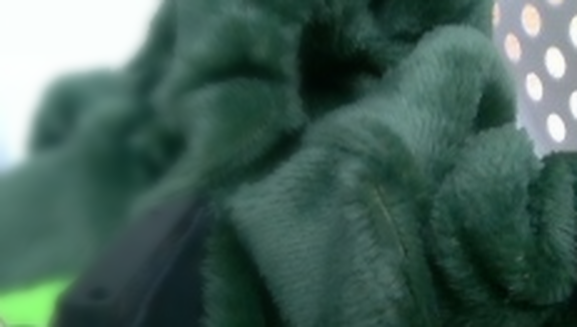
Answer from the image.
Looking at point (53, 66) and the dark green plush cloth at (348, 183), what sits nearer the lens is the dark green plush cloth at (348, 183).
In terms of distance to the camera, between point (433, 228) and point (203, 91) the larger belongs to point (203, 91).
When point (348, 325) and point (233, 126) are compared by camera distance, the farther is point (233, 126).
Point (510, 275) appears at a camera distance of 7.6 cm.
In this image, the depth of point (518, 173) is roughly 8.1 cm.
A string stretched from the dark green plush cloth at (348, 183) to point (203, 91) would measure 3.6 cm.
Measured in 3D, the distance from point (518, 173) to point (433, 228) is 1.6 cm.
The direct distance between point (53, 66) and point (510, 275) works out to 15.8 cm.
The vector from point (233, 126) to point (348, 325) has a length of 4.3 cm.
